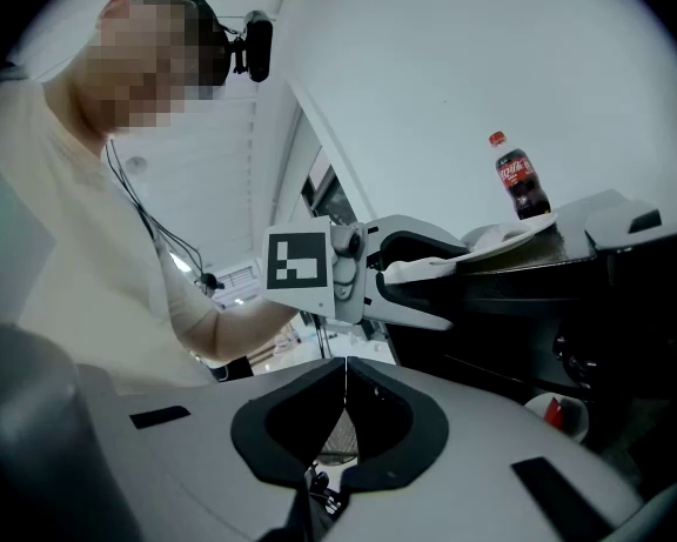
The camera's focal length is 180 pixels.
Determine the distance from the spot at column 261, row 115 to the spot at column 394, row 125. I need it in metres.
1.60 m
How far apart, point to point, are the spot at column 246, row 161 and the spot at column 323, row 271, in metres?
2.52 m
As seen in the photo, which lies farther from the camera: the spot at column 246, row 171 or the spot at column 199, row 171?
the spot at column 246, row 171
